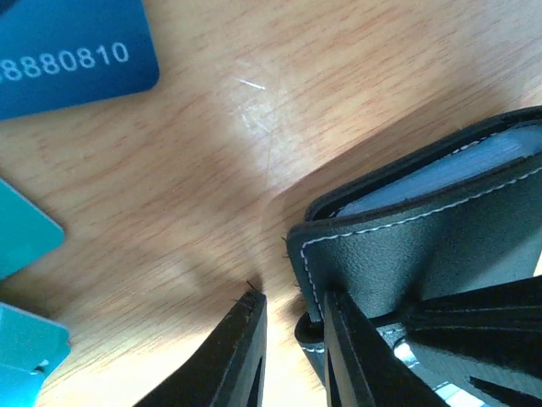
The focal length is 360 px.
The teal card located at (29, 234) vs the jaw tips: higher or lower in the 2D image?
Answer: higher
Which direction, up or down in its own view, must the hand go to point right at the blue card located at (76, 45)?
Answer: up
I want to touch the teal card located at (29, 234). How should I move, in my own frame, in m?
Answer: left 0.044; up 0.038; back 0.022
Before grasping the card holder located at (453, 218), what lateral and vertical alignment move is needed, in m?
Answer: right 0.036; up 0.029
